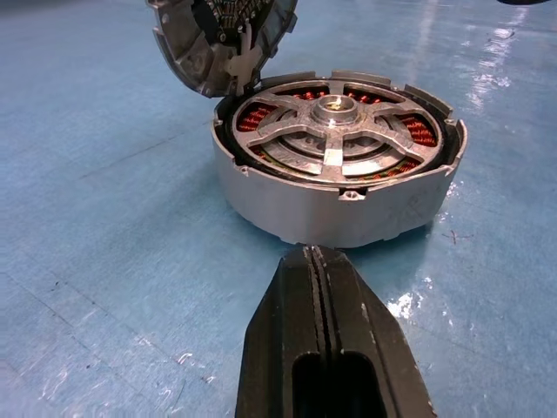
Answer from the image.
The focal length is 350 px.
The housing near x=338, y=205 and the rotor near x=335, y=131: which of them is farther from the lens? The rotor.
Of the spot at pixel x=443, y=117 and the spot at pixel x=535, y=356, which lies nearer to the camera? The spot at pixel x=535, y=356.
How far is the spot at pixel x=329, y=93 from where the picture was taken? About 158 millimeters.
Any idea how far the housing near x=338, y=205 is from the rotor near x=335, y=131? About 37 millimeters.
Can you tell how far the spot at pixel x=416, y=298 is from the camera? About 111 millimeters.
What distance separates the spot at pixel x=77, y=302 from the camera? About 110 millimeters.
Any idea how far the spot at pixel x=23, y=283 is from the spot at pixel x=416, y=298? About 132 millimeters.
